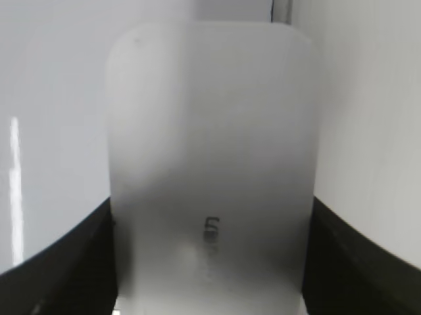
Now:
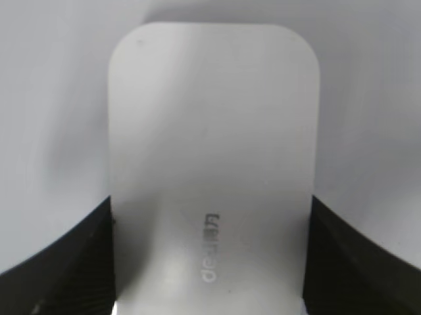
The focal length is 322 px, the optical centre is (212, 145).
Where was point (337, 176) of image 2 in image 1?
out of view
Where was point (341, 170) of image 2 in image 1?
out of view
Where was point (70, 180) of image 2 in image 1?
out of view
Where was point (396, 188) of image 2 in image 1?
out of view
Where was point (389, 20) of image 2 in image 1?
out of view
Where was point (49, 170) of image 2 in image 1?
out of view
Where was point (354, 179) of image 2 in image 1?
out of view
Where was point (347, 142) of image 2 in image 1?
out of view
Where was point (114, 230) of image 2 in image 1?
on the gripper
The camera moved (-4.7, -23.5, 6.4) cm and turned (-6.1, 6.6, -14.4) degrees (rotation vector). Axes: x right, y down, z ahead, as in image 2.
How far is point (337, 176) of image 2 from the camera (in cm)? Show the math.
In image 1: out of view, so can't triangulate
Depth by eye ~ 13.7 cm
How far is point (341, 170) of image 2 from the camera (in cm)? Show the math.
In image 1: out of view, so can't triangulate
Depth by eye ~ 13.6 cm
